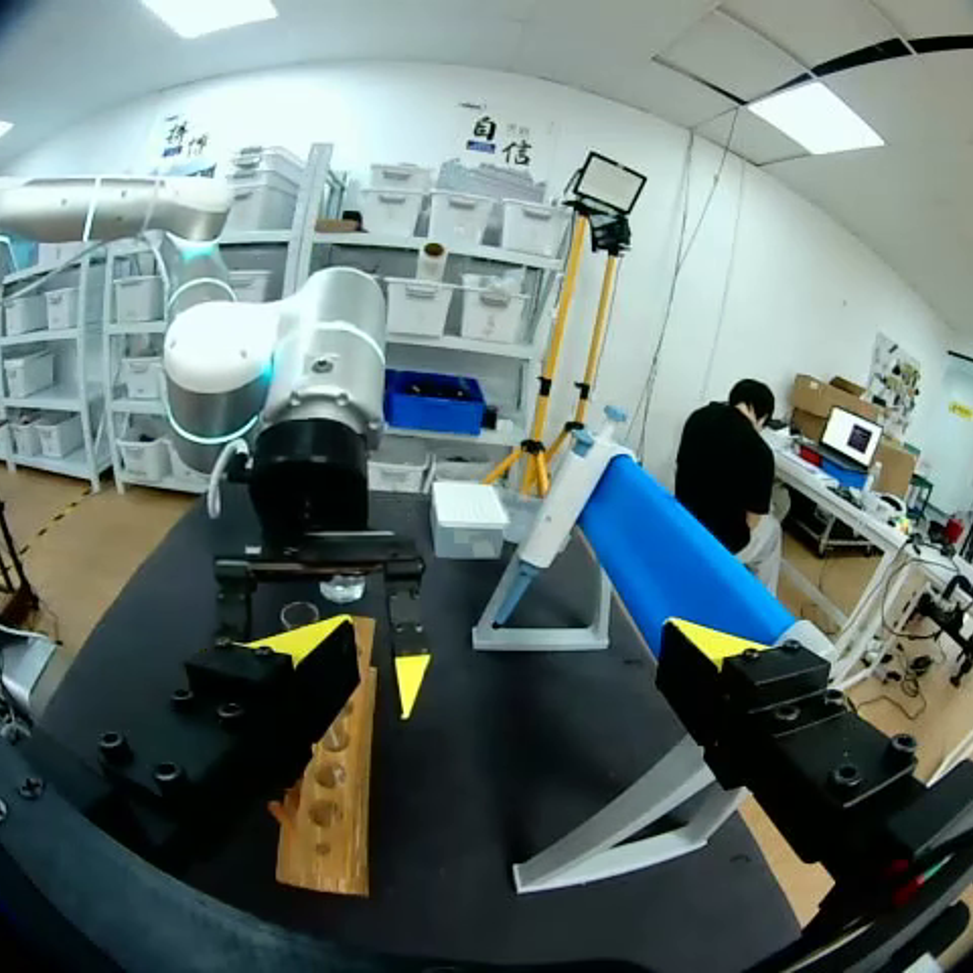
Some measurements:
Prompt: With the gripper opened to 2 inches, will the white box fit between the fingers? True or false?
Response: false

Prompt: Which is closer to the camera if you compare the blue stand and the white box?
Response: blue stand

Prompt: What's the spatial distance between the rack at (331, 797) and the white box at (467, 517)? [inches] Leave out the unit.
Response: 17.6

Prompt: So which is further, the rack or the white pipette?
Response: white pipette

